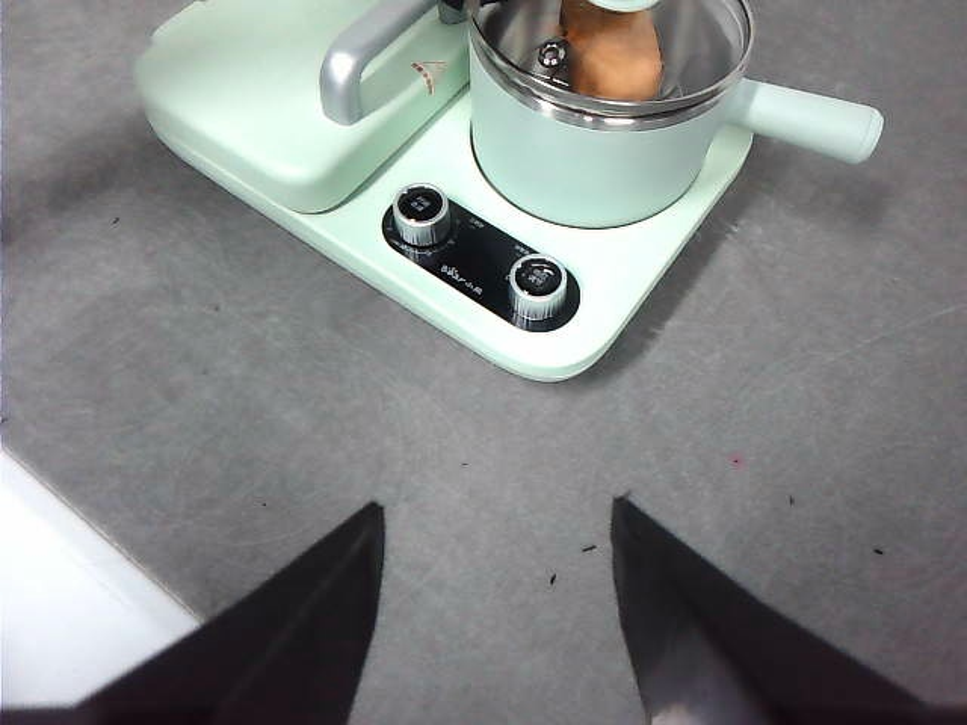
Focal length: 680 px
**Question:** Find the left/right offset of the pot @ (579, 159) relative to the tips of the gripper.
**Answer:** Should be 4.5 cm to the right.

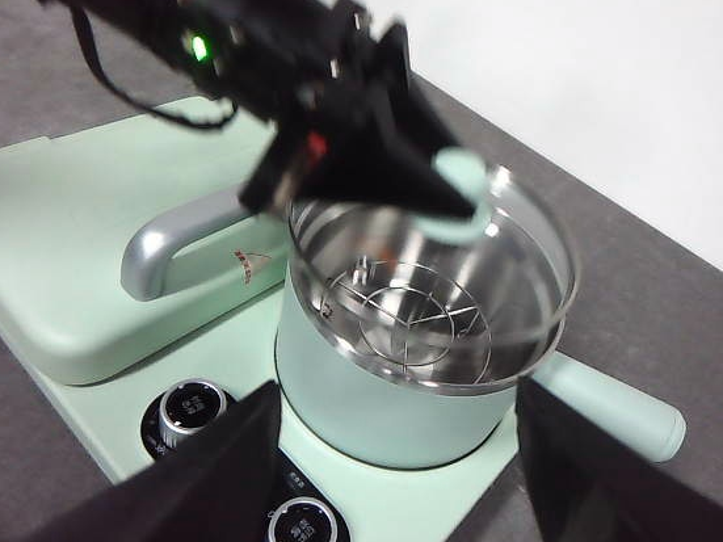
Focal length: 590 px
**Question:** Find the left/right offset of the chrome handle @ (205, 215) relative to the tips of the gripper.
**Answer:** Should be 10.7 cm to the left.

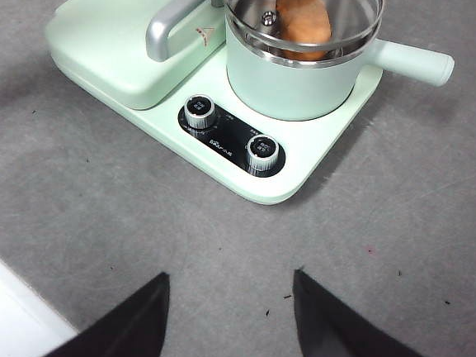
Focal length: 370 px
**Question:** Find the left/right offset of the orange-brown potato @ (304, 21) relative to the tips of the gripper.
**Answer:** Should be 7.3 cm to the right.

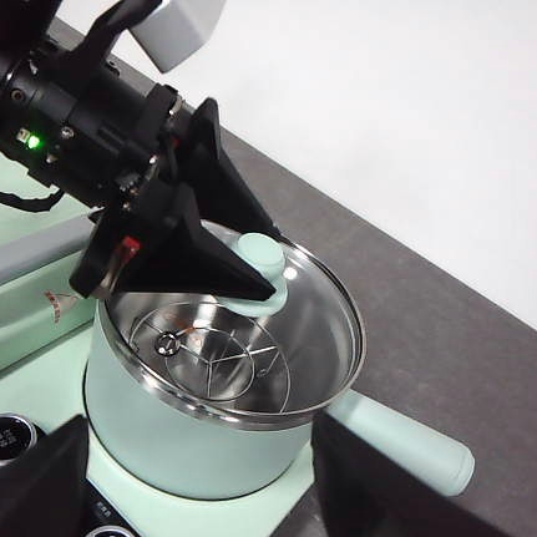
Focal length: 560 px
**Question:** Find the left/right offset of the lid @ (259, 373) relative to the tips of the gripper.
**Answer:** Should be 3.9 cm to the right.

